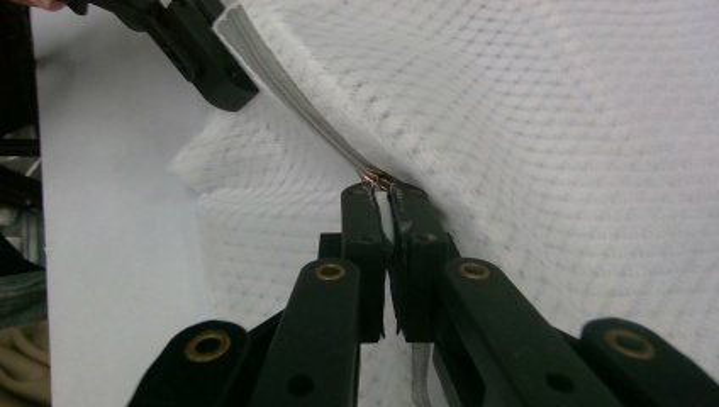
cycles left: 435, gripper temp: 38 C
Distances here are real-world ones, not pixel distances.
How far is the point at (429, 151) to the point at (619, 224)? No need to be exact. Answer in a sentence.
That's roughly 3 inches.
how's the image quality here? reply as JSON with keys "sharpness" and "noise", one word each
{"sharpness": "soft", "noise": "grainy"}
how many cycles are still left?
There are 435 cycles left.
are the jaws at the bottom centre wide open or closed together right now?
They're closed together, or nearly so.
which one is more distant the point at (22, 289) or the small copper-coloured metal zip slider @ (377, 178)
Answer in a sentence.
The farther one is the point at (22, 289).
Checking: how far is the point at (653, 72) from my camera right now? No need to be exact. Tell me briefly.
Close to 5 inches.
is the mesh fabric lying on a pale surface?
Yes, it's on a pale, flat surface.
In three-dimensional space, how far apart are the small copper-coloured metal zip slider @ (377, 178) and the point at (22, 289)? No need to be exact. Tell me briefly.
Roughly 14 inches.
